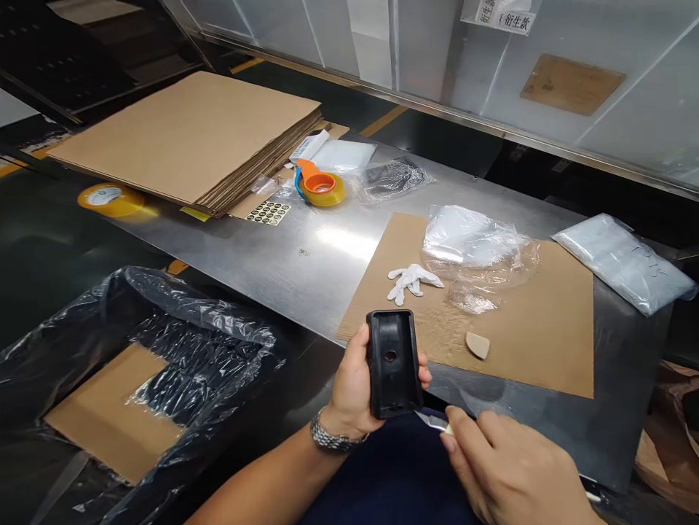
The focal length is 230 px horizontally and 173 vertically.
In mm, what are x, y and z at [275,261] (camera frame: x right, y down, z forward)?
(-169, -4, 622)

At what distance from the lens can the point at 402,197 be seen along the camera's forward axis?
628 mm

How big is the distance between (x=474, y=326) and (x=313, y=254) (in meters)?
0.439

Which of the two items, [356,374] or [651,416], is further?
[651,416]

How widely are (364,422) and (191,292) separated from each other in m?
0.670

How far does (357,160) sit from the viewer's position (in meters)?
0.686

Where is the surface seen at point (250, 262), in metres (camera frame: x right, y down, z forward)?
(-0.230, -0.001, 0.638)

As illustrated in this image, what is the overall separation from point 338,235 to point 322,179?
0.662ft

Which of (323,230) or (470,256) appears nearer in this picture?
(470,256)

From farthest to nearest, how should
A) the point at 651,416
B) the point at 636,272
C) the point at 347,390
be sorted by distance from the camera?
the point at 651,416 → the point at 636,272 → the point at 347,390

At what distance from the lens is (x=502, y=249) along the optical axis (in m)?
0.492

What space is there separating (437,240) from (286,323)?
541mm

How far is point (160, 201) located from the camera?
2.486 feet

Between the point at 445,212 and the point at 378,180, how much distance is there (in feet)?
0.701

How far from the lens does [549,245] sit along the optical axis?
1.623 feet

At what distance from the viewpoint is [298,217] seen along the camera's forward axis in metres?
0.665

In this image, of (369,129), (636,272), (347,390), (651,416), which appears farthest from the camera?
(369,129)

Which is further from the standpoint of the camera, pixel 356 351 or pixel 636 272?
pixel 636 272

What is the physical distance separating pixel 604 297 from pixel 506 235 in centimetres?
31.1

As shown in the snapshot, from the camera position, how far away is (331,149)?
715mm

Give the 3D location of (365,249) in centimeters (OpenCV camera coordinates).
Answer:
(4.6, -4.5, 58.7)

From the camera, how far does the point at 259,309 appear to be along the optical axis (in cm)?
82.7

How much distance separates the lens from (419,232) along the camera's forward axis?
0.575 m
